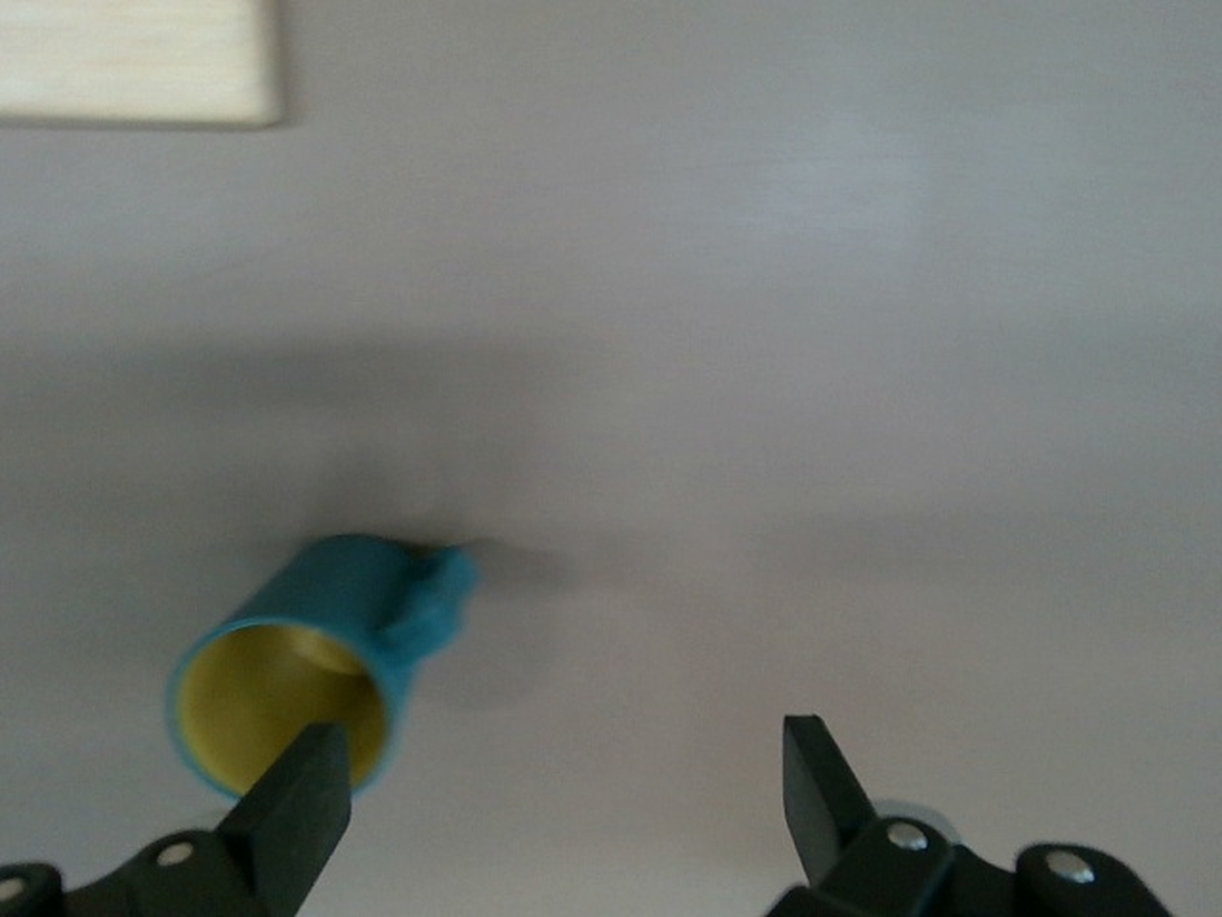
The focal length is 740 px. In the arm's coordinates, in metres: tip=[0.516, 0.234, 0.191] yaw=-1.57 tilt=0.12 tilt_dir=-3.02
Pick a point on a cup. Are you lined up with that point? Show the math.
Cup: at (308, 667)
Where the gripper would land: (581, 496)
Gap right in the image ≈ -0.123 m
Gap up in the image ≈ -0.068 m
Image right, in the arm's axes = (cos(yaw), sin(yaw)) = (cos(-1.57), sin(-1.57)) = (0.001, -1.000)
Image up, in the arm's axes = (-sin(yaw), cos(yaw)) = (1.000, 0.001)
Move = gap right * image right + gap up * image up = -0.123 * (0.001, -1.000) + (-0.068) * (1.000, 0.001) = (-0.068, 0.123) m
Goal = tip + move = (0.516, 0.234) + (-0.068, 0.123) = (0.448, 0.357) m
Distance to move = sqrt((-0.068)^2 + 0.123^2) = 0.141 m
Lined up (within 0.02 m)? 0.141 >= 0.02, so no
